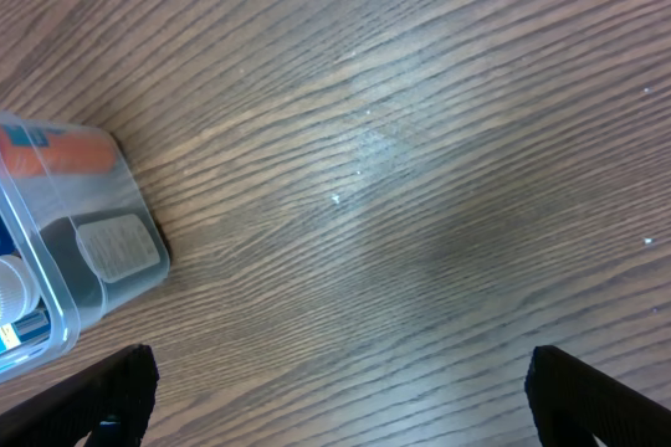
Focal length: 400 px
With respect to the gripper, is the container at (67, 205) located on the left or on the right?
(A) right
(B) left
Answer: (B) left
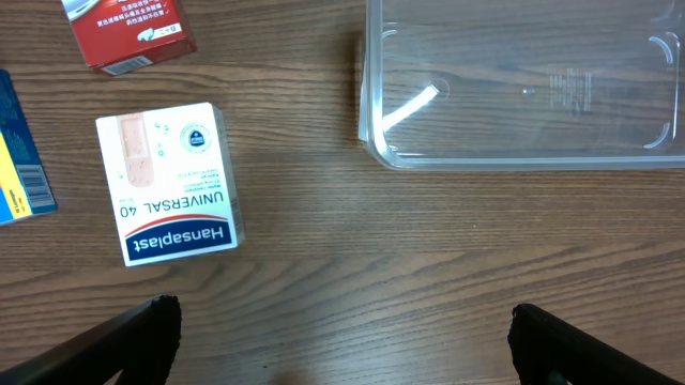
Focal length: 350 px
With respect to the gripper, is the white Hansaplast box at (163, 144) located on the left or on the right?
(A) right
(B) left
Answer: (B) left
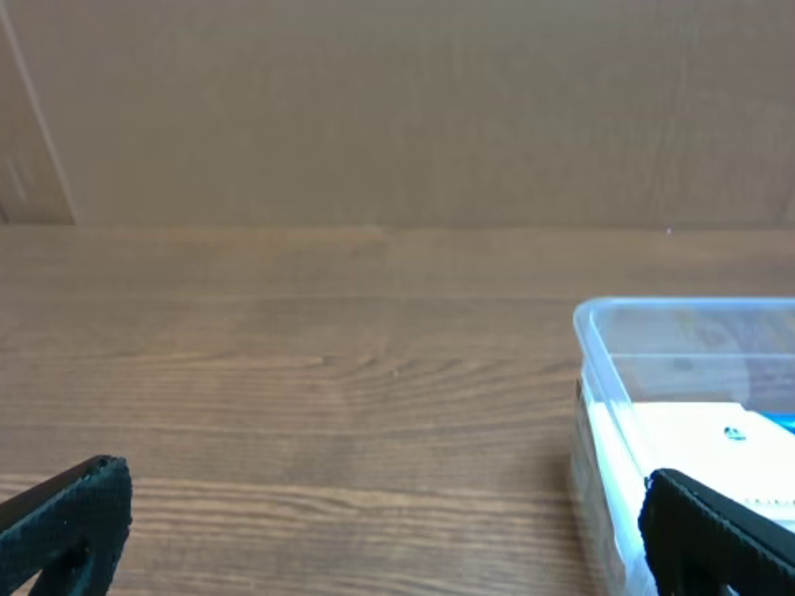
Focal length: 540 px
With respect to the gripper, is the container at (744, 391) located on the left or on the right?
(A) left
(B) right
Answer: (B) right
